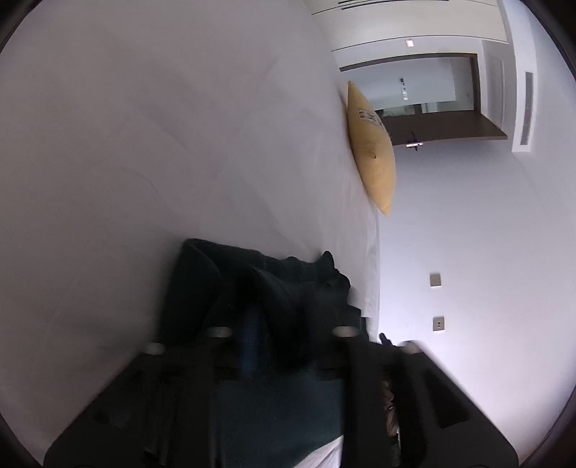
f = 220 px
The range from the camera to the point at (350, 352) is 0.07 meters.
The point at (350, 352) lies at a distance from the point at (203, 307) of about 0.08 meters.
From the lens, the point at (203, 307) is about 0.12 meters away.
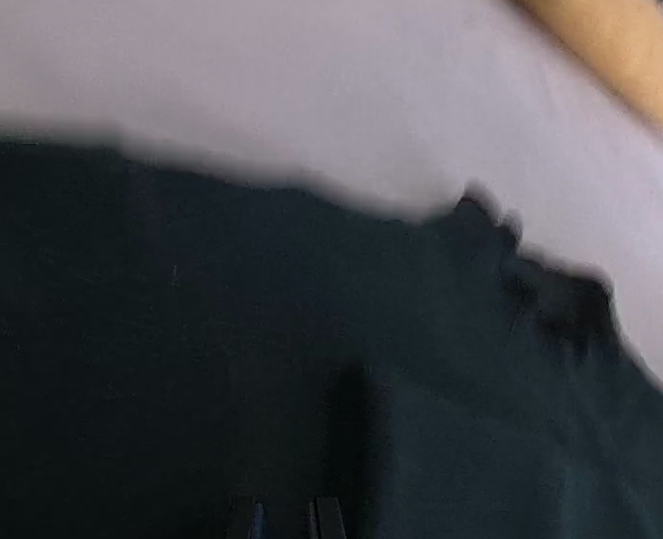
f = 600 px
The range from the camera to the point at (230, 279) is 0.18 meters.
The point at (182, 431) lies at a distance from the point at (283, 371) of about 0.04 meters.
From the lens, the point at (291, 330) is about 0.18 meters away.
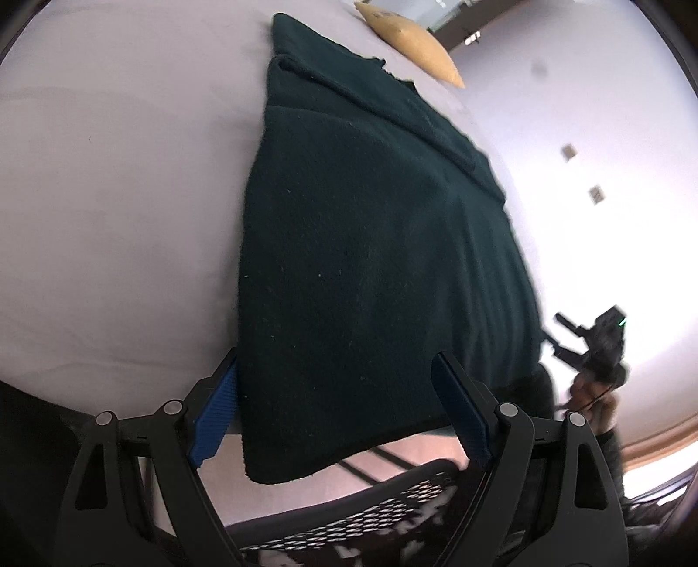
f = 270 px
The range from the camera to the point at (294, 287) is 0.13 meters.
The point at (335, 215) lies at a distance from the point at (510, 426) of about 0.13 meters.
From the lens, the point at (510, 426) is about 0.06 meters away.
